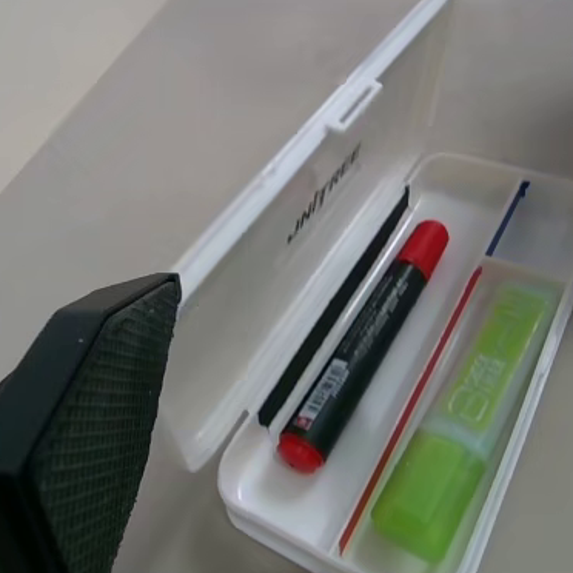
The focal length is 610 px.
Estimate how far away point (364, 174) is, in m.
0.252
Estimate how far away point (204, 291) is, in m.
0.164
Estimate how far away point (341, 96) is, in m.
0.187
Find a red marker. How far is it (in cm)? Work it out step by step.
Position in the image: (370, 351)
Endpoints: (347, 335), (385, 356)
Size in pixels = sqrt((385 - 347)^2 + (356 - 335)^2) = 43 px
Real size: about 1.6 cm
Depth = focal length * real size / size in pixels = 610 * 1.6 / 43 = 22.7 cm
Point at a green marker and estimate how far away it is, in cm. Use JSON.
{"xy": [462, 427], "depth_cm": 20.8}
